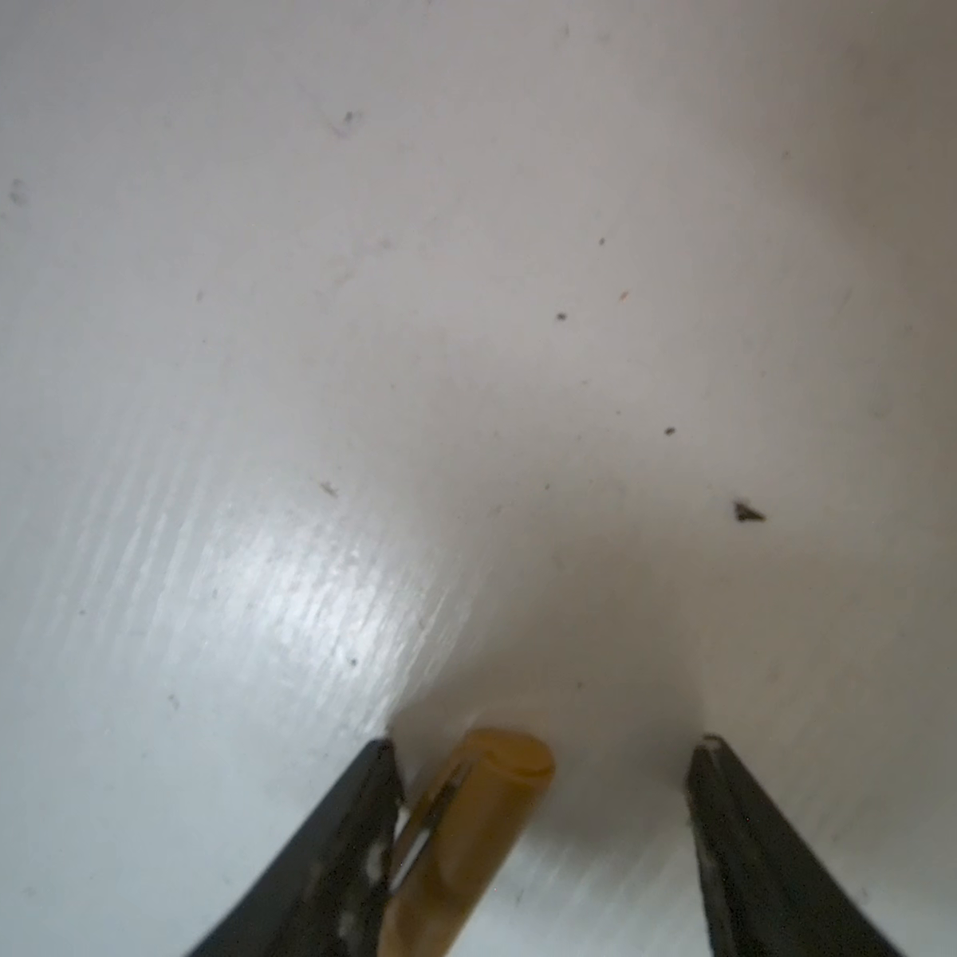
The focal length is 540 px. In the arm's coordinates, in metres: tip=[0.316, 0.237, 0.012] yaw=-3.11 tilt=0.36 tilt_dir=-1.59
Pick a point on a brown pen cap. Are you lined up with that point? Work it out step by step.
Brown pen cap: at (470, 830)
Going straight down, the gripper lands at: (539, 774)
Error right in the image ≈ -0.011 m
Error up in the image ≈ -0.005 m
Image right, in the arm's axes = (cos(yaw), sin(yaw)) = (cos(-3.11), sin(-3.11)) = (-1.000, -0.032)
Image up, in the arm's axes = (-sin(yaw), cos(yaw)) = (0.032, -1.000)
Move = error right × image right + error up × image up = -0.011 × (-1.000, -0.032) + (-0.005) × (0.032, -1.000) = (0.011, 0.005) m
New position = tip + move = (0.316, 0.237) + (0.011, 0.005) = (0.327, 0.242) m
Distance to move = √(0.011² + 0.005²) = 0.012 m
Lined up (within 0.02 m)? 0.012 < 0.02, so yes
